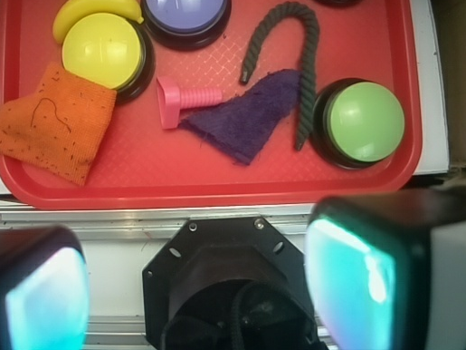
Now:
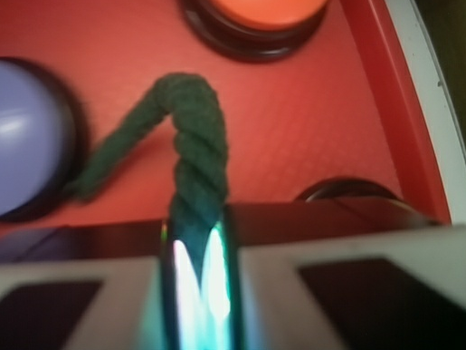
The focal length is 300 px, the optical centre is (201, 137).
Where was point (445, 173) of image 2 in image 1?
[427, 107]
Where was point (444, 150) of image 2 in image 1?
[429, 93]
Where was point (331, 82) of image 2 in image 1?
[367, 30]
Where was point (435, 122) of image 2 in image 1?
[427, 75]
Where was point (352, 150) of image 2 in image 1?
[370, 70]
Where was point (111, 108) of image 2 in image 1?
[246, 8]
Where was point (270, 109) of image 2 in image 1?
[329, 33]
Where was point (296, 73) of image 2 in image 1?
[348, 19]
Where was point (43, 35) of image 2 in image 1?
out of view
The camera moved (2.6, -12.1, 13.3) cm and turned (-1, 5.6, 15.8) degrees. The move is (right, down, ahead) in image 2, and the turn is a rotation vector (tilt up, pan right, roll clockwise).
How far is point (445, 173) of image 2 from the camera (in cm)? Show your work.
Match in image 1: (427, 107)
Lens distortion: too large to triangulate
Estimated depth ~ 19.0 cm
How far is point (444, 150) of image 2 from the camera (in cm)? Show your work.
Match in image 1: (429, 93)
Lens distortion: too large to triangulate
Estimated depth ~ 19.0 cm
